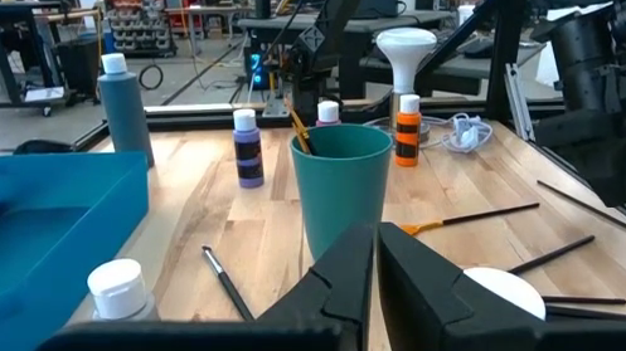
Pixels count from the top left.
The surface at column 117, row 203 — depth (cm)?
Approximately 42 cm.
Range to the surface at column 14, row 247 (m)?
Approximately 0.46 m.
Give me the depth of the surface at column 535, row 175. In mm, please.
Approximately 532 mm.
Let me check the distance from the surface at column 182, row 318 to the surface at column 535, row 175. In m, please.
Approximately 0.46 m.
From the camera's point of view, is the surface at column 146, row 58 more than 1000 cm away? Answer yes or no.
No.
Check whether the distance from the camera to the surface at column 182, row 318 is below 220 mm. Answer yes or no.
No.
